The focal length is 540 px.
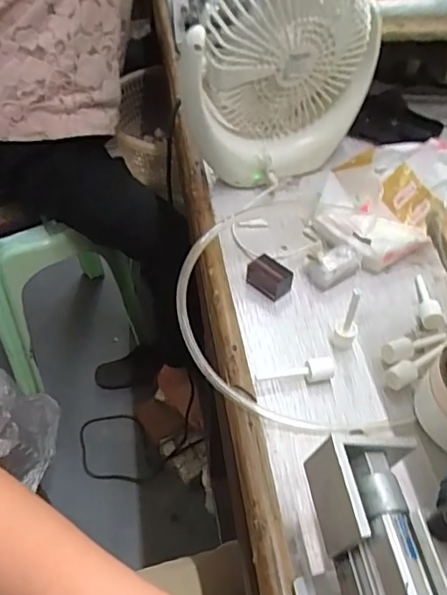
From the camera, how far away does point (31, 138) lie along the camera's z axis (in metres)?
0.876

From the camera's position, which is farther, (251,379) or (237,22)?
(237,22)

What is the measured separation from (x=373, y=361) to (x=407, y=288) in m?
0.100

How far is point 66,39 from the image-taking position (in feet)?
2.780

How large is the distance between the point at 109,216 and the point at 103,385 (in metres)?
0.453

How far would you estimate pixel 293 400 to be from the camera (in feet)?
1.433

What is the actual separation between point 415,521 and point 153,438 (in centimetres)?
95.1

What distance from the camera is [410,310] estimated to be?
0.506 m

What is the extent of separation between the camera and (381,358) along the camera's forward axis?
45.8 centimetres

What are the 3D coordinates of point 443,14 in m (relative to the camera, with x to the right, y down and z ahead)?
(0.237, -0.302, 0.629)

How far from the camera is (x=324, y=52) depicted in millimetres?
544

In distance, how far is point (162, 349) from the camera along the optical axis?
1.250 metres

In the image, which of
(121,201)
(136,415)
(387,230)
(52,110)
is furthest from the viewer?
(136,415)

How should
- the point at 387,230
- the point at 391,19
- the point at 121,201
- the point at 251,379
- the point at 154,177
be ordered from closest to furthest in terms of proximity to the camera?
the point at 251,379, the point at 387,230, the point at 391,19, the point at 121,201, the point at 154,177

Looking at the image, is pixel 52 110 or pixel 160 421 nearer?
pixel 52 110

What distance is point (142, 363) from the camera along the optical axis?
127.2 cm

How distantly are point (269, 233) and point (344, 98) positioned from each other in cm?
16.5

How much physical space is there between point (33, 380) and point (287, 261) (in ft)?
2.622

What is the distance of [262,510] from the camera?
35.9 centimetres

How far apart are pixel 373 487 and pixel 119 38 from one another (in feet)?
2.668

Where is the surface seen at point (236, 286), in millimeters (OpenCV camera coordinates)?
(12, -8, 517)

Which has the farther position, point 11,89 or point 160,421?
point 160,421

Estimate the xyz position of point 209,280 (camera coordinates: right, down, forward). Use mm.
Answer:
(-14, -14, 524)
